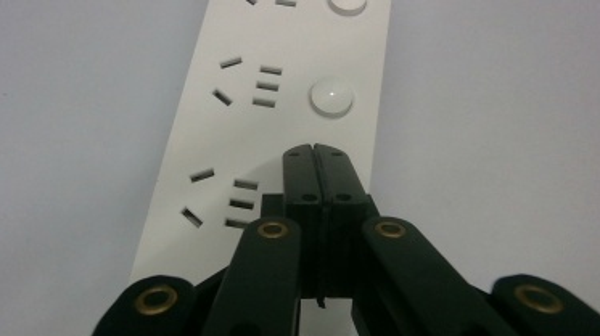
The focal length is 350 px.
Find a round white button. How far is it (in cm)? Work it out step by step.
Position in the image: (330, 95)
Opposite edges: (311, 98), (353, 98)
Span in pixels = 353 - 311 = 42 px
Real span ~ 1.5 cm
Depth = focal length * real span / span in pixels = 350 * 1.5 / 42 = 12.5 cm
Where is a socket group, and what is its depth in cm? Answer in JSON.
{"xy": [224, 196], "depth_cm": 11.5}
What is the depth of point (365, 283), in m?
0.07
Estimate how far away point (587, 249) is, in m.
0.14
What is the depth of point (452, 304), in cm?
5.6
